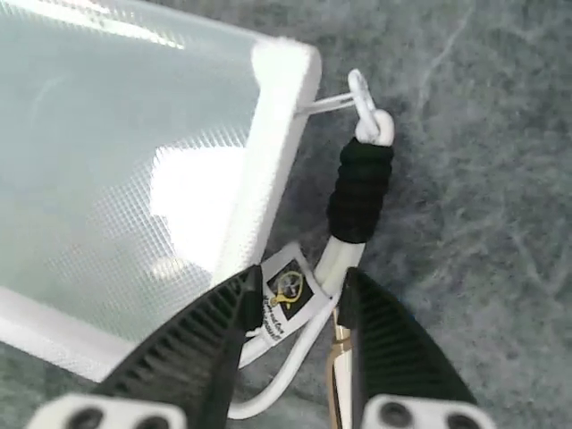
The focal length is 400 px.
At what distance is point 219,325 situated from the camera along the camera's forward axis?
0.332ft

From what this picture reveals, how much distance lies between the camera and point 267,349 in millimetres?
145

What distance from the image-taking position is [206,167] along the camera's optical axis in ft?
0.497

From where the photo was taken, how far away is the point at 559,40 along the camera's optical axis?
0.133 m

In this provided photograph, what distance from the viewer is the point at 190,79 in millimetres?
147

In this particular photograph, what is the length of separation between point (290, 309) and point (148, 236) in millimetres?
66

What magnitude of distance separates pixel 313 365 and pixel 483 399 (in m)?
0.064

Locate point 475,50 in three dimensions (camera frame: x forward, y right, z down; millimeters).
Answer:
(136, 61, -55)

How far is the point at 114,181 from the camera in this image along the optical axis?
0.525 feet

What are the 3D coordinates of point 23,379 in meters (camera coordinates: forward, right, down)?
(0.171, -0.116, 0.070)

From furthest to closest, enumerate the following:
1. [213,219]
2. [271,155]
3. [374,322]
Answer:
1. [213,219]
2. [271,155]
3. [374,322]

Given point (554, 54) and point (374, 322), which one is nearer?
point (374, 322)

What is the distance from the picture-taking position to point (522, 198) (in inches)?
5.49

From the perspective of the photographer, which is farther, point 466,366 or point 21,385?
point 21,385

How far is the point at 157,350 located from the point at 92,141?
0.332 feet

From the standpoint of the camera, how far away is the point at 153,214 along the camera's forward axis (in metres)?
0.160

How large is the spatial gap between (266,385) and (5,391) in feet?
0.381

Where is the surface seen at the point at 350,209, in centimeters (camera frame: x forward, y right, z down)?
(12.9, 1.8, -0.2)

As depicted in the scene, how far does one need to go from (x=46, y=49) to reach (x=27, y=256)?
0.271ft

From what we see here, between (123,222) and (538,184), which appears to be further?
(123,222)

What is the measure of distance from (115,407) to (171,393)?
11 millimetres

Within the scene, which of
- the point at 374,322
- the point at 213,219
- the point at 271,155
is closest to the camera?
the point at 374,322

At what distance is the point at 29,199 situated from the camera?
16.5 centimetres
